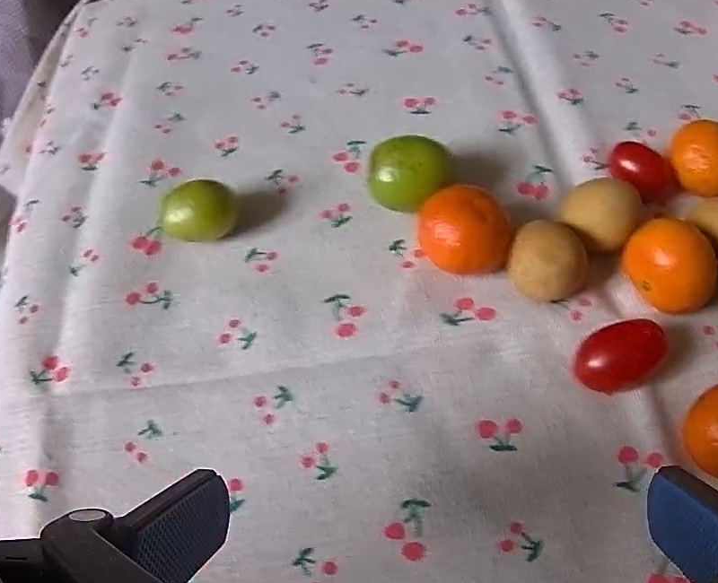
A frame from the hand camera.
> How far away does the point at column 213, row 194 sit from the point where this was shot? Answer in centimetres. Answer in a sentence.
Measured from the camera, the point at column 213, row 194 is 25.1 centimetres away.
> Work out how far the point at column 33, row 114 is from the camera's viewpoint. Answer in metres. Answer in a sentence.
Along the camera's viewing axis, the point at column 33, row 114 is 0.423 metres out.
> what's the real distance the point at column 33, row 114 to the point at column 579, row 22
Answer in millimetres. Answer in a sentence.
From the point at column 33, row 114 to the point at column 579, row 22 it is 360 millimetres.
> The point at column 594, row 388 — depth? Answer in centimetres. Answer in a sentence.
Looking through the camera, the point at column 594, row 388 is about 20.0 centimetres away.
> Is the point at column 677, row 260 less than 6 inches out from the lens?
no
